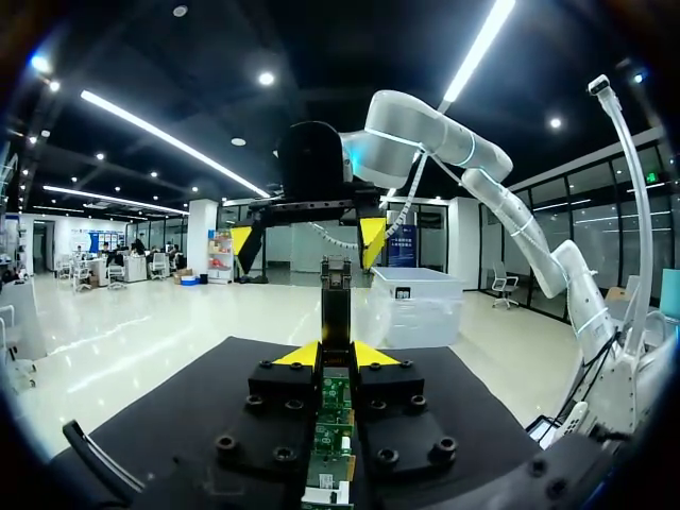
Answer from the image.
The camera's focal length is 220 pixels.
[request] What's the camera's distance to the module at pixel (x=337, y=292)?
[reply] 0.120 m
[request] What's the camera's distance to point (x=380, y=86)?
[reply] 1.857 m
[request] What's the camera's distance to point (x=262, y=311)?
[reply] 3.468 m
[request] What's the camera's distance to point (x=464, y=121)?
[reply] 2.178 m
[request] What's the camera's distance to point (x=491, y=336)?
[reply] 2.461 m
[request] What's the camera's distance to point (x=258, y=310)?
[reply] 3.507 m
